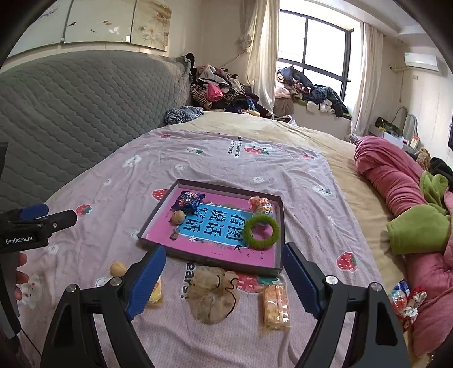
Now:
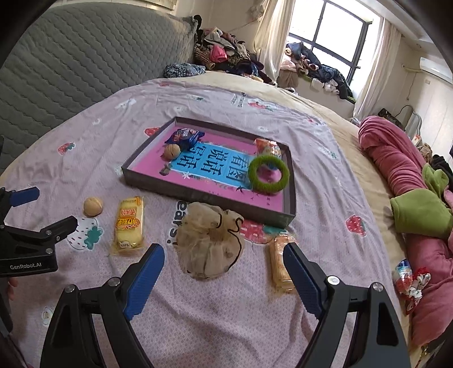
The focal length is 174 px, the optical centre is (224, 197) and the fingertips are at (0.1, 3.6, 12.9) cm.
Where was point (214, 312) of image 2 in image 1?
[218, 346]
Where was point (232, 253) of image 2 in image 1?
[230, 303]
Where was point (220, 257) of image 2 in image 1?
[220, 308]
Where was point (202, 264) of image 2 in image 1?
[207, 313]
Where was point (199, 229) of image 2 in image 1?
[203, 289]
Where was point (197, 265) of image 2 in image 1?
[204, 314]
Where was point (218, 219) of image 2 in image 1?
[217, 282]
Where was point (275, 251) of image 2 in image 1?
[265, 300]
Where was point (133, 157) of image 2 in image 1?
[146, 225]
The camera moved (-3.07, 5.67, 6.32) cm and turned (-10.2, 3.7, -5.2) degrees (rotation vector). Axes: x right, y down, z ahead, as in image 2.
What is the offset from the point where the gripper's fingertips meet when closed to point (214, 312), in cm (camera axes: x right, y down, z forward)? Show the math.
In image 1: (218, 346)
Lens distortion: too large to triangulate
Depth by eye ~ 16.1 cm
Right of the camera ~ -1.1 cm
Down from the camera ~ 12.6 cm
Offset = (right, down, depth) - fingertips = (-1.1, 12.6, 16.1) - (0.1, 3.6, 12.9) = (-1.2, 9.0, 3.2) cm
Between the fingers? no
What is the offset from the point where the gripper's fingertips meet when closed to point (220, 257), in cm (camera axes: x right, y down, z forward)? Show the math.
In image 1: (220, 308)
Lens distortion: too large to triangulate
Depth by eye ~ 18.6 cm
Right of the camera ~ -0.5 cm
Down from the camera ~ 6.6 cm
Offset = (right, down, depth) - fingertips = (-0.5, 6.6, 18.6) - (0.1, 3.6, 12.9) = (-0.6, 3.0, 5.7) cm
Between the fingers? no
